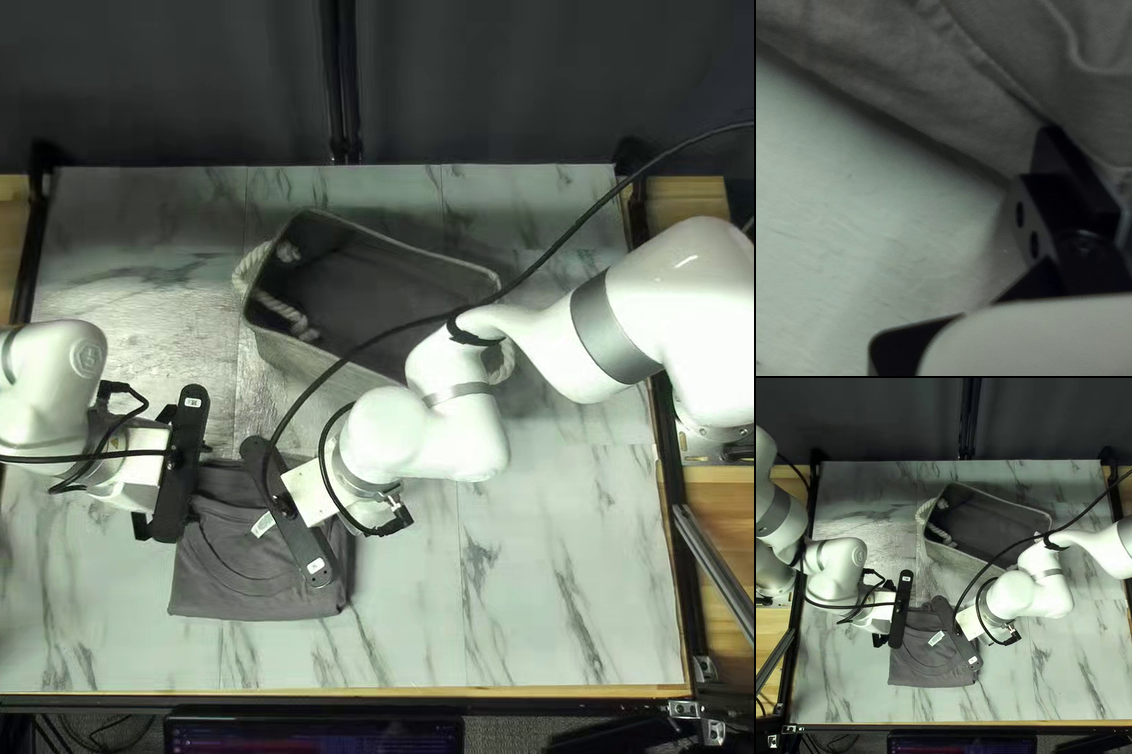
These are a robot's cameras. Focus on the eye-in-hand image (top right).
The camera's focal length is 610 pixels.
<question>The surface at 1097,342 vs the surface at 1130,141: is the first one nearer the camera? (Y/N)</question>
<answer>Y.</answer>
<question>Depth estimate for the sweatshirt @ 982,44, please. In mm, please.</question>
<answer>158 mm.</answer>
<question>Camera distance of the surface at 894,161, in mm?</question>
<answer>199 mm.</answer>
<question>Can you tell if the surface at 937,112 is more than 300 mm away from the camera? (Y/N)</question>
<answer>N.</answer>
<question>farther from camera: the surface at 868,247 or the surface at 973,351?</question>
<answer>The surface at 868,247.</answer>
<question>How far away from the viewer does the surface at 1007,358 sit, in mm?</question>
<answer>74 mm.</answer>
